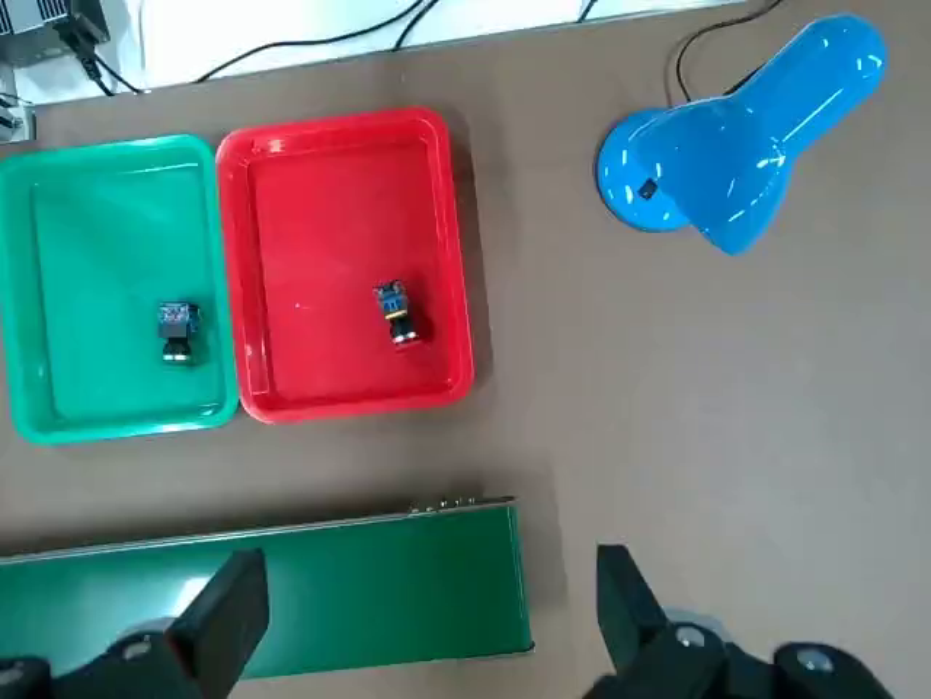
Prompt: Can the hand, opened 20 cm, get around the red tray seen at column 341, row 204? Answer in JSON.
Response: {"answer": false}

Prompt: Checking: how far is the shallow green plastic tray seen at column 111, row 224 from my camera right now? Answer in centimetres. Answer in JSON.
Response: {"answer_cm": 66.1}

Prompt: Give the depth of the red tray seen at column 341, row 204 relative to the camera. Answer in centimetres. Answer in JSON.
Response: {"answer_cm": 65.2}

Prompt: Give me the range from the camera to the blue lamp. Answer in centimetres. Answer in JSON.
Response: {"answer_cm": 34.2}

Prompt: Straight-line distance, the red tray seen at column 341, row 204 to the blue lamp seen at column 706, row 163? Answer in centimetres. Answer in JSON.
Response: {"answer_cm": 43.0}

